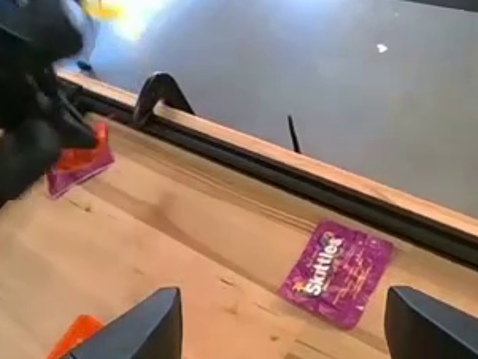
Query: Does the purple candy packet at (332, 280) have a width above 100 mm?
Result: No
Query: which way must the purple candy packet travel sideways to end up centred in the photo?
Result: left
